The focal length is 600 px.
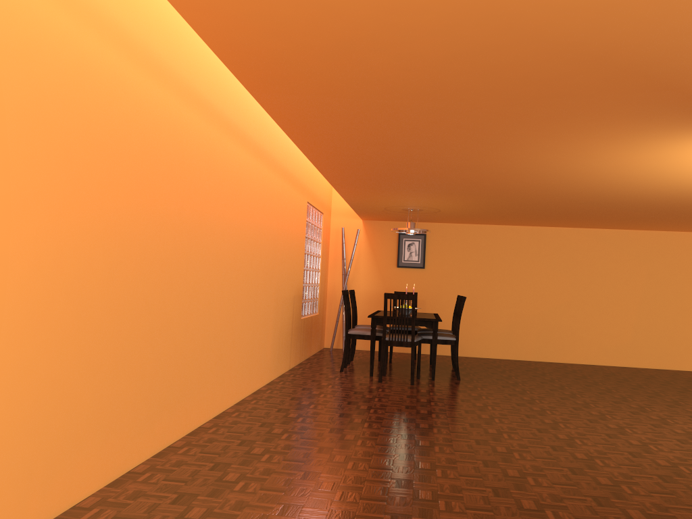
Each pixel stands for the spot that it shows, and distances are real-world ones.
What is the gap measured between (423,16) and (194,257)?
191 centimetres

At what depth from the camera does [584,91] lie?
98.0 inches

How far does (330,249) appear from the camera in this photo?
7.99 m

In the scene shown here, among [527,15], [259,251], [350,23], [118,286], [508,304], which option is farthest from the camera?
[508,304]

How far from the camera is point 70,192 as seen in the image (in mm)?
2106

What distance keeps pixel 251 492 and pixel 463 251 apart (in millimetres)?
5760

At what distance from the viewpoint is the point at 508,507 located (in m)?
2.42

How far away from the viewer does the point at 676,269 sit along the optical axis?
7.44m

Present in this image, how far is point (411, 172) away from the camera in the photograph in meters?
4.45

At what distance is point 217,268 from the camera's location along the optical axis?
3661mm

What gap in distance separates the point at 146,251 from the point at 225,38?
3.47 feet

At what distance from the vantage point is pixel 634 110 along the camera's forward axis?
271cm

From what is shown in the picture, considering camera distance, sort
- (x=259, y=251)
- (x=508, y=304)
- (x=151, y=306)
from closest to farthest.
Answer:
(x=151, y=306)
(x=259, y=251)
(x=508, y=304)

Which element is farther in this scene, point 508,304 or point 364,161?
point 508,304

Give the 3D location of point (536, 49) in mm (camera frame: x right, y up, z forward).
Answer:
(662, 730, 2086)

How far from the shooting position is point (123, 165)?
2.46m

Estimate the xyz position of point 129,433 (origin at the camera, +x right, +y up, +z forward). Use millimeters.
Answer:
(-947, -761, 2619)

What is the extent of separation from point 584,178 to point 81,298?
3.51 metres

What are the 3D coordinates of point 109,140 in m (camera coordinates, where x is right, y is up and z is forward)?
(-0.93, 0.46, 2.35)

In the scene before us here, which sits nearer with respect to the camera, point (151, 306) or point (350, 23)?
point (350, 23)

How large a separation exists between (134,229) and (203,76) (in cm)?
112

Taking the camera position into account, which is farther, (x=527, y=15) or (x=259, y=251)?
(x=259, y=251)

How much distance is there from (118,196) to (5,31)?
80 centimetres
